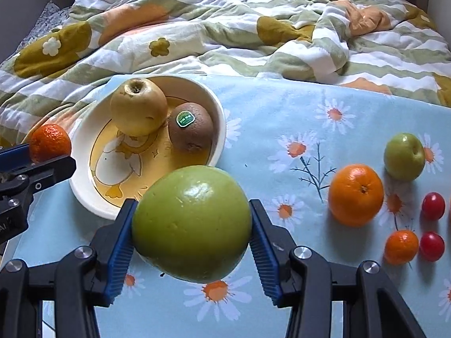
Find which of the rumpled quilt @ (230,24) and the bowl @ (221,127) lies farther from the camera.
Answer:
rumpled quilt
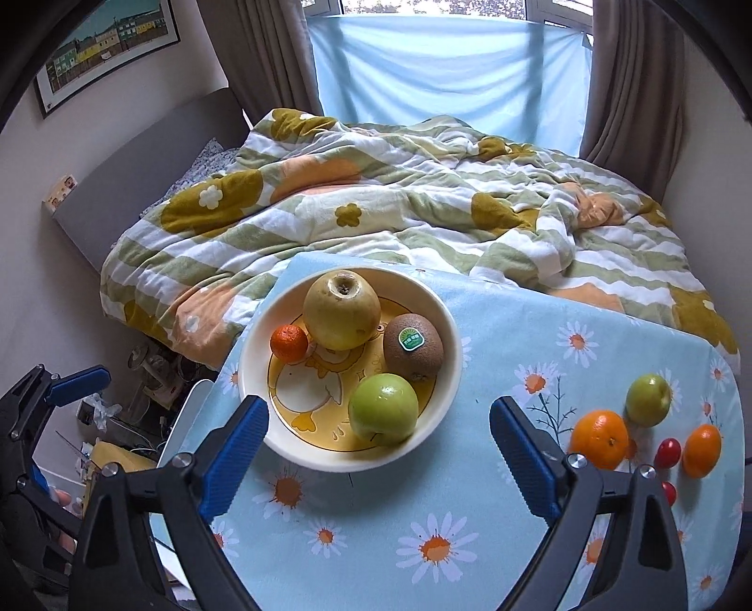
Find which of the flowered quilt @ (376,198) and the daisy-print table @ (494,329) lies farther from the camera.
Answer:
flowered quilt
